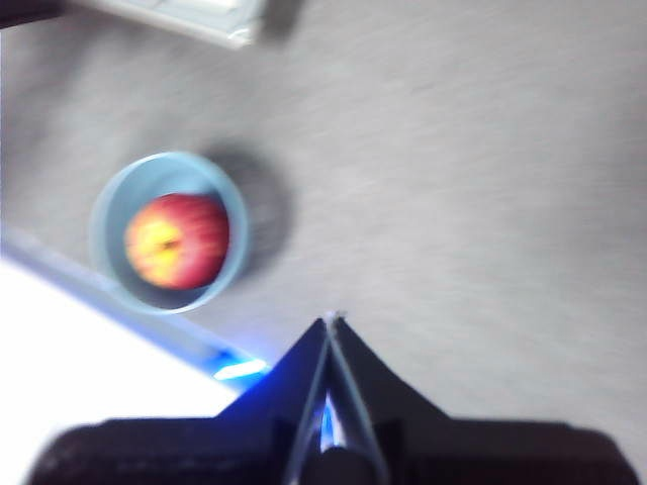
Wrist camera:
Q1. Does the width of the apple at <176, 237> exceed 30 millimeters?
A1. Yes

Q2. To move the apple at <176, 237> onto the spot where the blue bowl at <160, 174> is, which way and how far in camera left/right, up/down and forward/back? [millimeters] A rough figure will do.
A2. 27 millimeters to the left, 52 millimeters up, 42 millimeters forward

